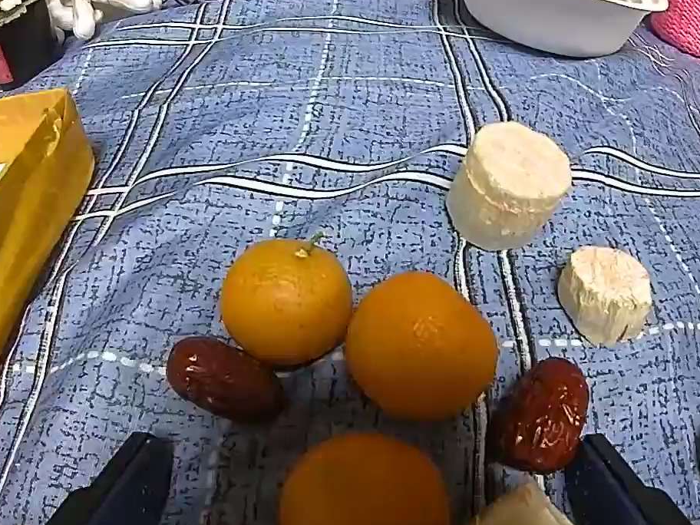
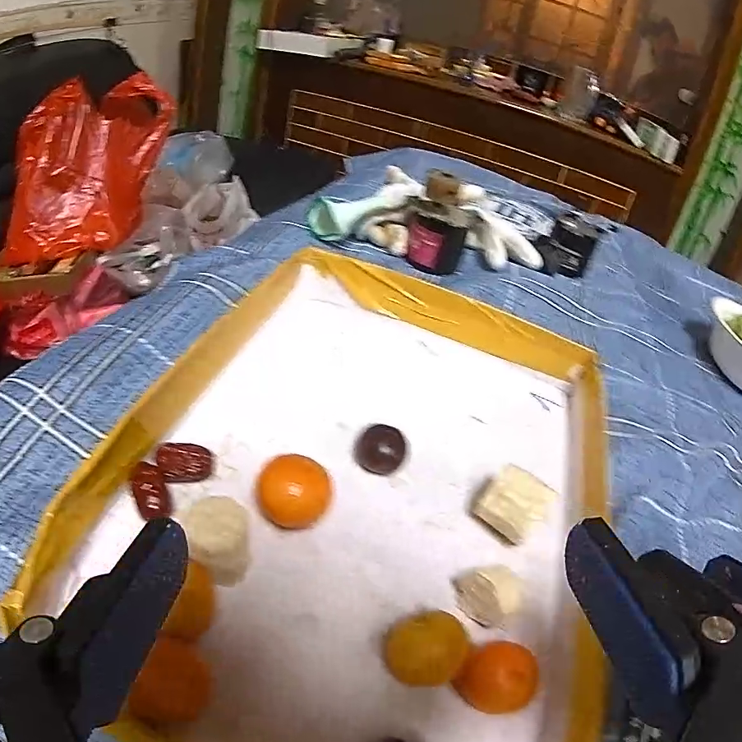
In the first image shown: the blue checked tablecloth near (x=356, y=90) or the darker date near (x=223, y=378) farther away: The blue checked tablecloth.
